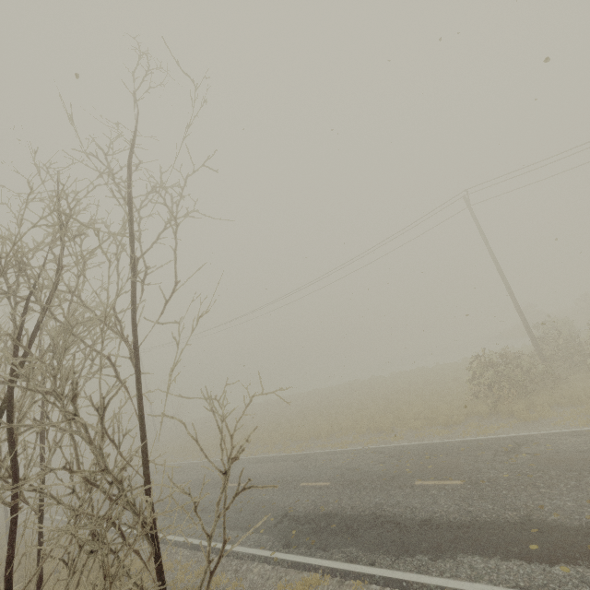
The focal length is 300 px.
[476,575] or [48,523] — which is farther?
[48,523]

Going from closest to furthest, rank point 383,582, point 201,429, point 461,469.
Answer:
point 383,582 → point 461,469 → point 201,429

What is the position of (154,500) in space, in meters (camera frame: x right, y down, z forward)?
(-7.89, 11.51, 16.55)

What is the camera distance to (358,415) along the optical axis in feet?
66.8

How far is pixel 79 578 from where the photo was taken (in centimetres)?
374

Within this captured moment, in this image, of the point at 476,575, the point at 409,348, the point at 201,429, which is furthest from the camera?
the point at 409,348

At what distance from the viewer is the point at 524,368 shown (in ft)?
48.8

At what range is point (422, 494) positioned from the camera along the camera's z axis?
9.20 meters

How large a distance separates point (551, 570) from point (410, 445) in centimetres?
771

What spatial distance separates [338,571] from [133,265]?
8.75 m

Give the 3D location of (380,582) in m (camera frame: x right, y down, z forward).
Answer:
(1.96, 6.60, 6.78)

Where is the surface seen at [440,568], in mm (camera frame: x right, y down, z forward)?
(3211, 6044, 6523)

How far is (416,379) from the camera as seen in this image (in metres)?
26.2

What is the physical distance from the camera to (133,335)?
4.72m

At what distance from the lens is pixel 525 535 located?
21.7ft

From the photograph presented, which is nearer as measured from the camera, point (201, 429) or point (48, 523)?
point (48, 523)

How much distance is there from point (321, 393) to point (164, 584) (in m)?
32.6

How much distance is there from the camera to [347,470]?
494 inches

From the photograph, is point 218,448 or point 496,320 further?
point 496,320

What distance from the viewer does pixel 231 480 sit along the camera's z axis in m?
15.7
